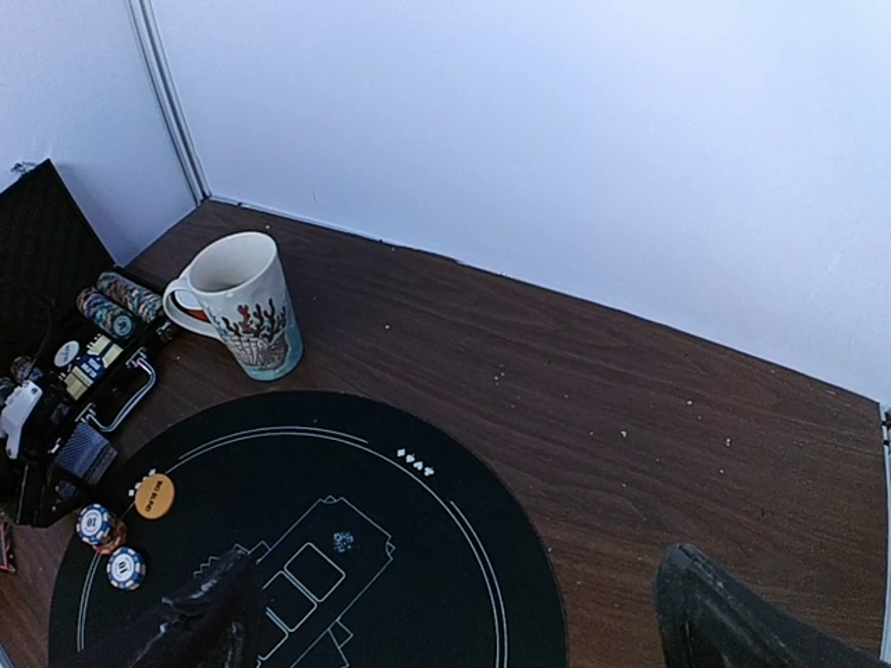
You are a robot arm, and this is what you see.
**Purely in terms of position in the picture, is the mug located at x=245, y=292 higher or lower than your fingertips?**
higher

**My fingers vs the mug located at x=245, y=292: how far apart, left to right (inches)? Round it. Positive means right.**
-7

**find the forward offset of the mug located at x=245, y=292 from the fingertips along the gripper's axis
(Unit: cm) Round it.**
31

